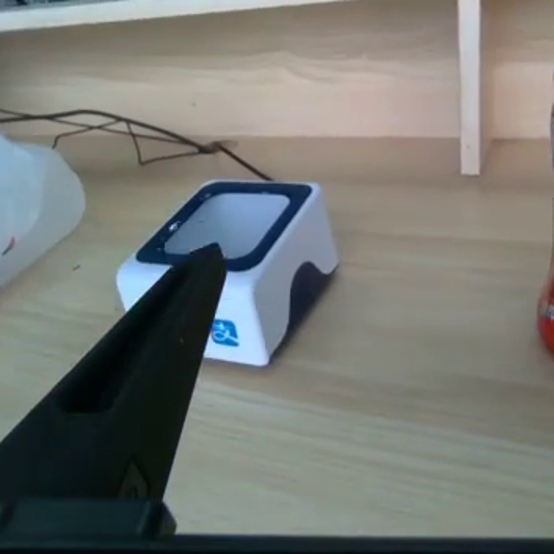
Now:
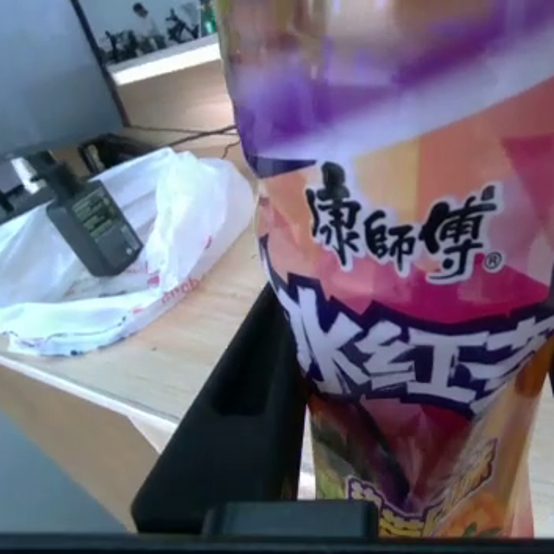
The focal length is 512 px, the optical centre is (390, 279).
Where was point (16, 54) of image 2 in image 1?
out of view
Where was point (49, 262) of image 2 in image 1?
out of view
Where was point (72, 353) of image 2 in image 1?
out of view
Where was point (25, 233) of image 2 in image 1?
out of view
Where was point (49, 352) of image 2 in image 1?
out of view
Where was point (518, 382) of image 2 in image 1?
on the gripper
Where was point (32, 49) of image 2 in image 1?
out of view
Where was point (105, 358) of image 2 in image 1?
out of view
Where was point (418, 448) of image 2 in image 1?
moved
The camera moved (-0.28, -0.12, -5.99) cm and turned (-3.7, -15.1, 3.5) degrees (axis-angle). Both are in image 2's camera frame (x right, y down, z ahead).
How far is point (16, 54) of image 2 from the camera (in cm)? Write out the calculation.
In image 1: out of view, so can't triangulate
Estimated depth ≈ 80.6 cm
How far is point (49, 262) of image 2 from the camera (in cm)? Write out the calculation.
In image 1: out of view, so can't triangulate
Estimated depth ≈ 64.5 cm
